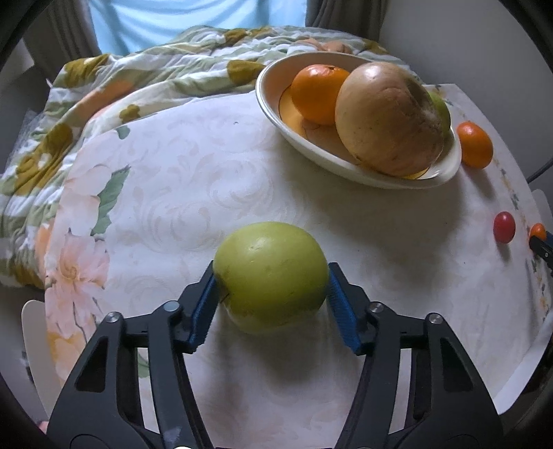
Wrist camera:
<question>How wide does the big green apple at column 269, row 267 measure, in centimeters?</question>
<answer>4.9</answer>
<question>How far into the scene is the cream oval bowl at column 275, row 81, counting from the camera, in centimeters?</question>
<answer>17.8</answer>
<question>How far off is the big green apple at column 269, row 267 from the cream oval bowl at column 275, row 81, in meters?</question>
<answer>0.176</answer>
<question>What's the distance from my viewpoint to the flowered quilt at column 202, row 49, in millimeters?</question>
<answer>642</answer>
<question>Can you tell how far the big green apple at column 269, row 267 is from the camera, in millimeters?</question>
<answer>81</answer>
